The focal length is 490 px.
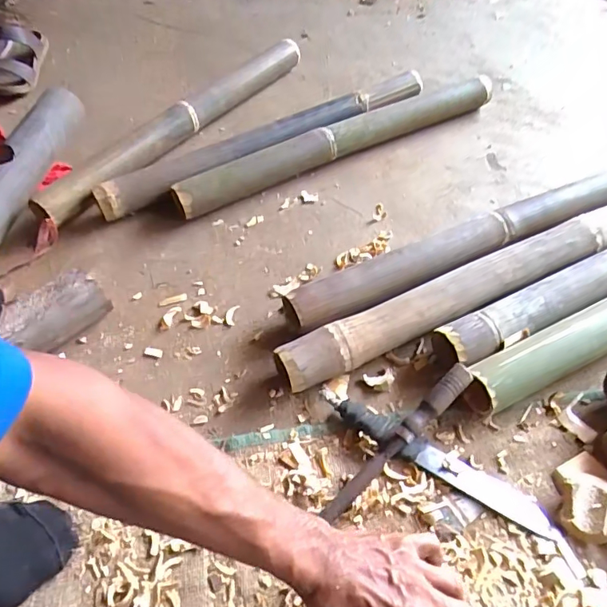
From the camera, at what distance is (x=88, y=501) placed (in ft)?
1.036

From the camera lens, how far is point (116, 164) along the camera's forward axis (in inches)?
31.23

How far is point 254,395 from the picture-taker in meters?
0.606

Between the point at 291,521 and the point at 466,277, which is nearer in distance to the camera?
the point at 291,521

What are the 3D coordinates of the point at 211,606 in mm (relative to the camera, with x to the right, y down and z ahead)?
(-88, 288, 467)

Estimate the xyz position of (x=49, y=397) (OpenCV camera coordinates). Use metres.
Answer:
(-0.143, 0.053, 0.277)

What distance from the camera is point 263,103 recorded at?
36.90 inches

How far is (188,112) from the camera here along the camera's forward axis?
85.8 centimetres

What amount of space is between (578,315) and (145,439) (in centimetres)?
53.0

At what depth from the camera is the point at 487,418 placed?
1.878ft

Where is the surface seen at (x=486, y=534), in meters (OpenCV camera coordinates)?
(0.185, 0.233, 0.496)

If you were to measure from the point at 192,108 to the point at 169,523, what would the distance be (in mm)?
723

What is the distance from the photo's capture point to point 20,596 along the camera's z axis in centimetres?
46.0

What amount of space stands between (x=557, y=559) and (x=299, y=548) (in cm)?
27.7

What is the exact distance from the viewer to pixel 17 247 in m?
0.756

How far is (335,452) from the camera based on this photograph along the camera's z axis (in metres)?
0.557

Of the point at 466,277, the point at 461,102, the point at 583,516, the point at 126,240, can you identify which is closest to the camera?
the point at 583,516

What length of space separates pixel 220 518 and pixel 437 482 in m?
0.274

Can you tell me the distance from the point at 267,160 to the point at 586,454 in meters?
0.606

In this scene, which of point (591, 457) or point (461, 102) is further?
point (461, 102)

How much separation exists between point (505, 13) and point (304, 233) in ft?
2.502

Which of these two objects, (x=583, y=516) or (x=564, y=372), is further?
(x=564, y=372)

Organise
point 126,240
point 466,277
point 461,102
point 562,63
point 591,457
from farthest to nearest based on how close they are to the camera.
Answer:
point 562,63 → point 461,102 → point 126,240 → point 466,277 → point 591,457
